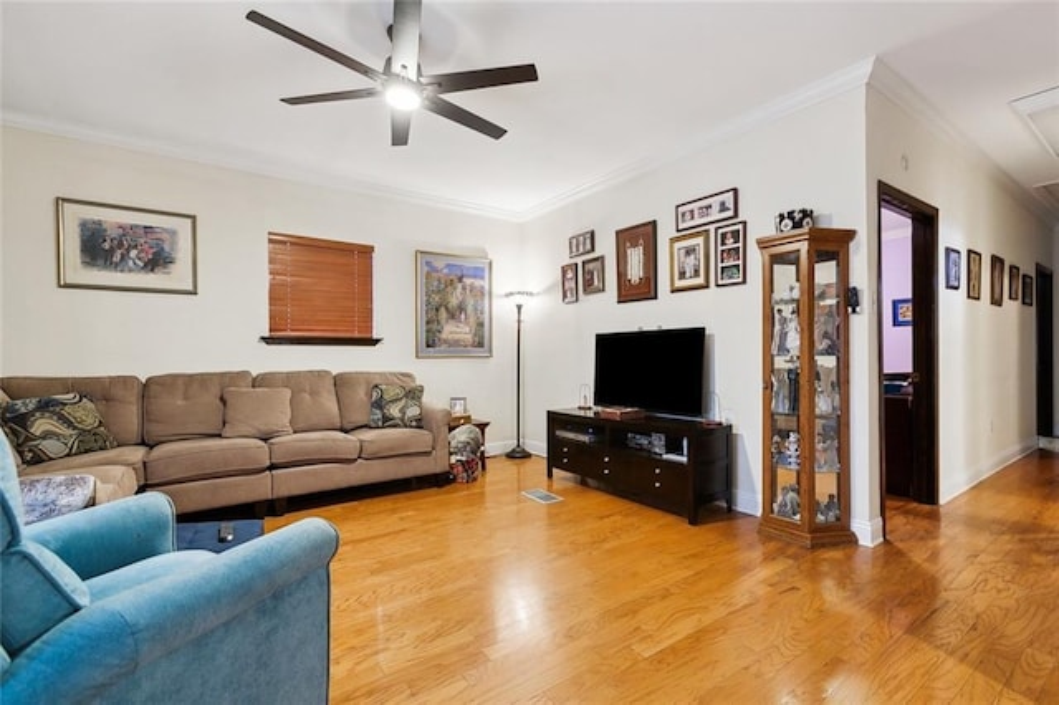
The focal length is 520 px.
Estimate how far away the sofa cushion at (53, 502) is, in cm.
215.8
